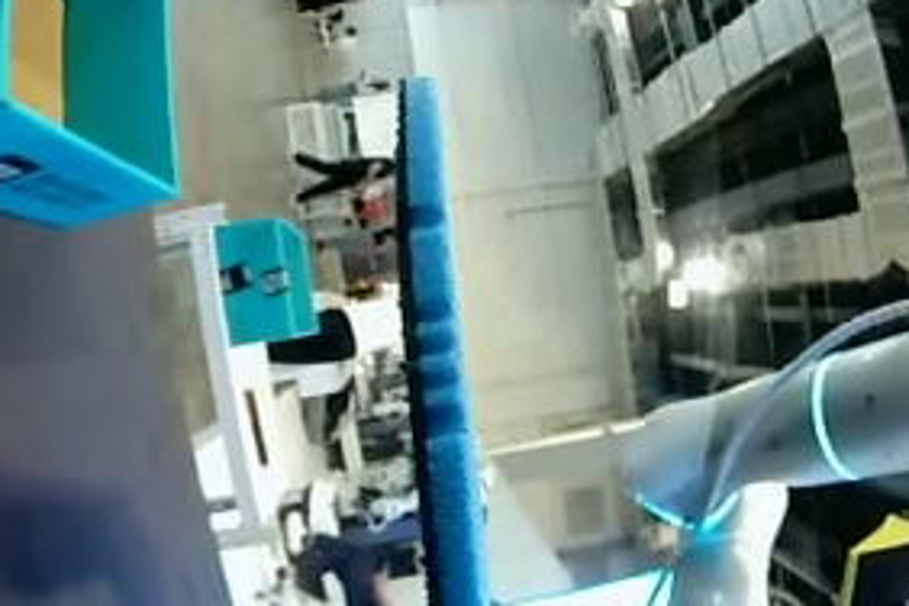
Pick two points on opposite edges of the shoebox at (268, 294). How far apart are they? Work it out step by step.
Actual size ≈ 27.8 cm
Edge pixels: (258, 222), (275, 340)
Apparent size = √((275 − 258)² + (340 − 222)²) = 119 px
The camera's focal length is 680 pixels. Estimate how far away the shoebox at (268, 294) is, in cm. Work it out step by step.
Depth = focal length × actual size ÷ apparent size = 680 × 27.8 ÷ 119 = 158.9 cm
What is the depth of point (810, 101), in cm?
625.2
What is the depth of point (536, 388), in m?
8.707
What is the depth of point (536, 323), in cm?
871.4
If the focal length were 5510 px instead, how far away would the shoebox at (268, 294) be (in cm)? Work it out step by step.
Depth = focal length × actual size ÷ apparent size = 5510 × 27.8 ÷ 119 = 1287.2 cm
